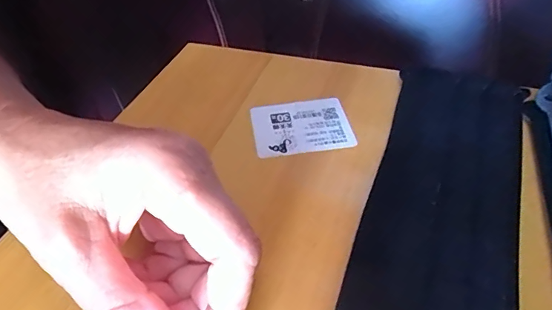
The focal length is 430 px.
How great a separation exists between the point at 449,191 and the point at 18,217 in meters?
0.185

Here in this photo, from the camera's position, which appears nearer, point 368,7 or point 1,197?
point 1,197

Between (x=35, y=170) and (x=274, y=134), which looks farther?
(x=274, y=134)

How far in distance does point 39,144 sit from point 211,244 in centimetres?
7.2

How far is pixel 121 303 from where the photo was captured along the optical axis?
0.467 feet

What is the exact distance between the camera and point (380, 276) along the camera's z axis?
18.1 cm

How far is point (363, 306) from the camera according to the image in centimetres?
17.1

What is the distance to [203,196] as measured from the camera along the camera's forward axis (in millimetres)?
146

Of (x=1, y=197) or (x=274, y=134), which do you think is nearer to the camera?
(x=1, y=197)

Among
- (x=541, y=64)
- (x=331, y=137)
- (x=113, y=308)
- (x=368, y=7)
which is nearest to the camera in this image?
(x=113, y=308)

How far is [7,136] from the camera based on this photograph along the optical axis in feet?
0.515

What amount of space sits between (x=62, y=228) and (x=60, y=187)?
15 mm

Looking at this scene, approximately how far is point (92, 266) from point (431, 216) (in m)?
0.147

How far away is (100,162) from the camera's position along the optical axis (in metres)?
0.149

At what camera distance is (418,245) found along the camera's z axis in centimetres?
19.1

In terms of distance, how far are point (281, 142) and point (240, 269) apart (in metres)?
0.122

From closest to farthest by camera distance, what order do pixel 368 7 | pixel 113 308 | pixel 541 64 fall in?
pixel 113 308 → pixel 541 64 → pixel 368 7

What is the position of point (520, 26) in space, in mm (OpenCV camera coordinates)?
(253, -133, 444)

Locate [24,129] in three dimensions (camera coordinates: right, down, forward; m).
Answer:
(-0.094, -0.010, 0.159)

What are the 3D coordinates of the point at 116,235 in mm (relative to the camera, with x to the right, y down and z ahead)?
(-57, 29, 153)

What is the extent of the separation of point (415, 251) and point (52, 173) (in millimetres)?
150

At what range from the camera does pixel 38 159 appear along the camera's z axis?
15.1cm

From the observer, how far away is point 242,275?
0.477 feet
